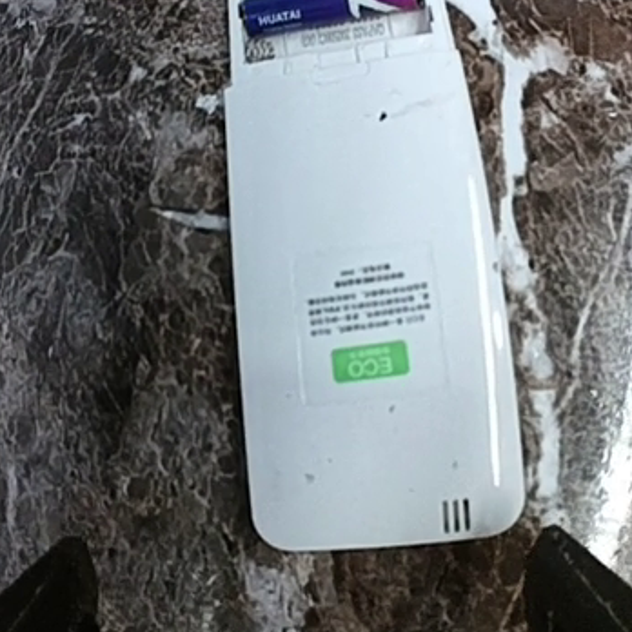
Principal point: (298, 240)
Could you estimate how far the green ECO sticker is from the gripper's fingertips in each direction? Please give signed x, y, z in centimeters, where the axes are x right, y down, z forward. 1.3, -3.1, 2.6
